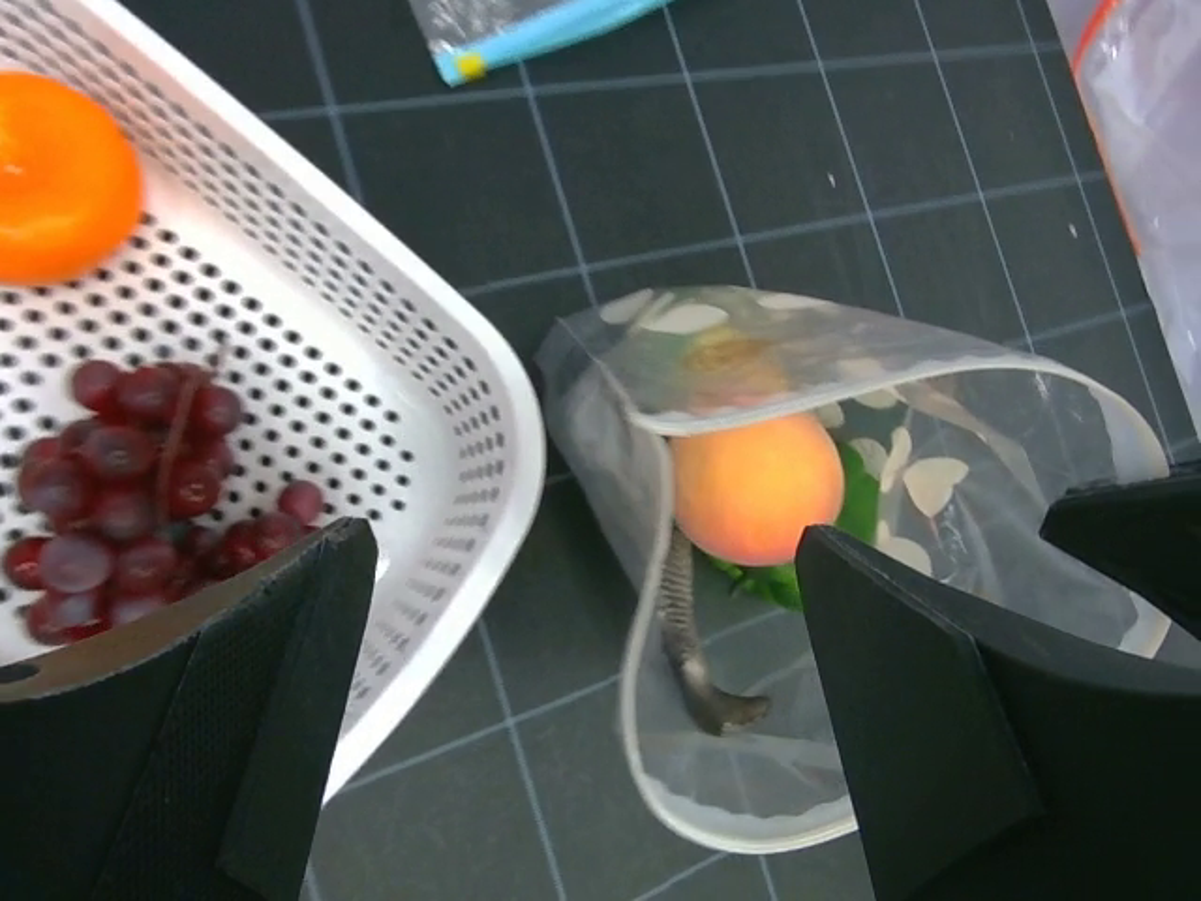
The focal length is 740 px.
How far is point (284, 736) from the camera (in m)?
0.109
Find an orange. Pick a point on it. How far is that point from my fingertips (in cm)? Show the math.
Where the fingertips would meet: pixel (585, 545), depth ~ 14.9 cm
Orange: pixel (57, 181), depth ~ 28.1 cm
Ahead = object depth - fingertip depth = 28.1 - 14.9 = 13.2 cm
Right of the fingertips ~ -20.7 cm
Down from the fingertips ~ -12.4 cm
Total distance = sqrt(ahead**2 + right**2 + down**2) = sqrt(13.2**2 + (-20.7)**2 + (-12.4)**2) = 27.5 cm
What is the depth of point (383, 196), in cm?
38.0
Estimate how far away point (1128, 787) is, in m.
0.060
